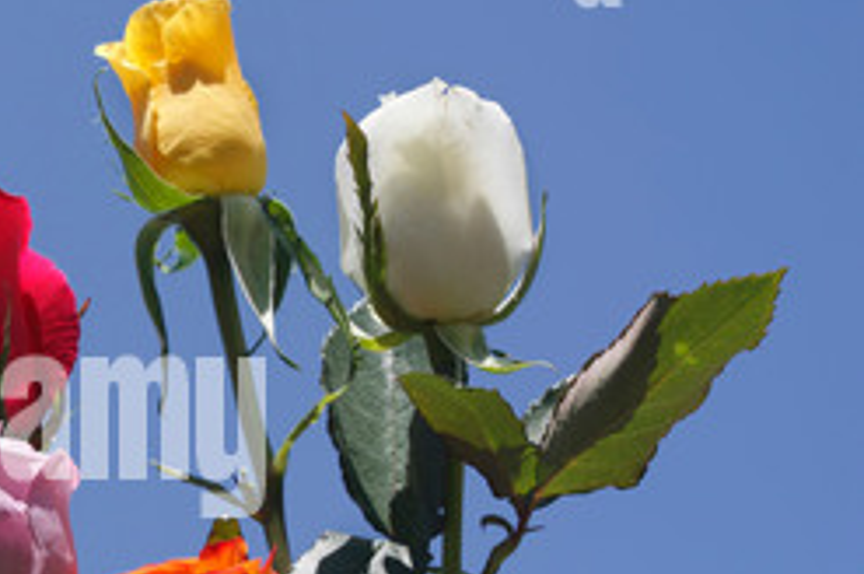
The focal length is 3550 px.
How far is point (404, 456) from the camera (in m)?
0.816
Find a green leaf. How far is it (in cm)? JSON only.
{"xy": [603, 397], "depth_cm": 77.2}
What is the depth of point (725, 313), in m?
0.762
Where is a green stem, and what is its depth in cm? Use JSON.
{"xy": [271, 533], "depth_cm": 80.9}
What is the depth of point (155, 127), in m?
0.813
